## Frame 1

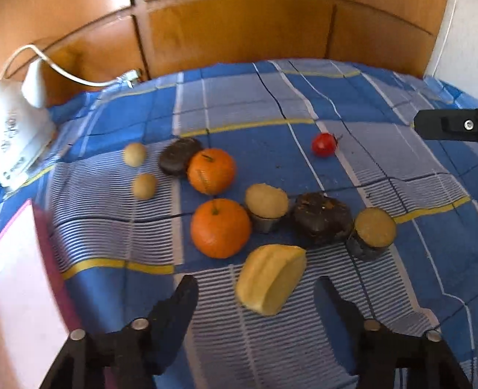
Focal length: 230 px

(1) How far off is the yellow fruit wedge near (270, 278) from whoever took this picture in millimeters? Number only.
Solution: 125
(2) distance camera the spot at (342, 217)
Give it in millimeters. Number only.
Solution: 146
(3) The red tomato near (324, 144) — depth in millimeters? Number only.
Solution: 213
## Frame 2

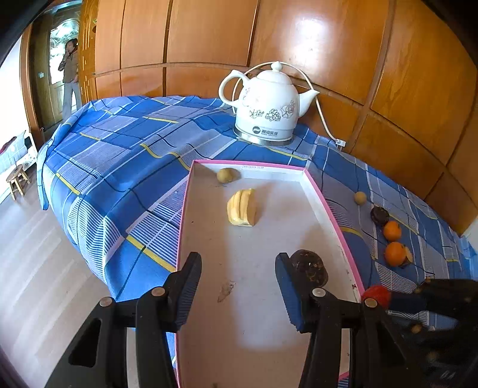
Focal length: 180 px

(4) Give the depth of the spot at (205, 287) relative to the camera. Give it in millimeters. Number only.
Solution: 168
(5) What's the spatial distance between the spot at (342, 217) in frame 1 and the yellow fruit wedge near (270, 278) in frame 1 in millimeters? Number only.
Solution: 68
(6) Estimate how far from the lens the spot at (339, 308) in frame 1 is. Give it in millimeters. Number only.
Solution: 76
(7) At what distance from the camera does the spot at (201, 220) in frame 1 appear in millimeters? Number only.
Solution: 145
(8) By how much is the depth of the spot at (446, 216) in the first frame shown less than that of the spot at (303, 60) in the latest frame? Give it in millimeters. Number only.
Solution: 207
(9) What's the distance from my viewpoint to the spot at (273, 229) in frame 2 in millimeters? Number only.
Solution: 229
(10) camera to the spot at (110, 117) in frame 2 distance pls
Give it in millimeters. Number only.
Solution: 476
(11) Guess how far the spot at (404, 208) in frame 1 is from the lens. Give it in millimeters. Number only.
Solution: 176
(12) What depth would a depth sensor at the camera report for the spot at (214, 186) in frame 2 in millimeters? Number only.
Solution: 269
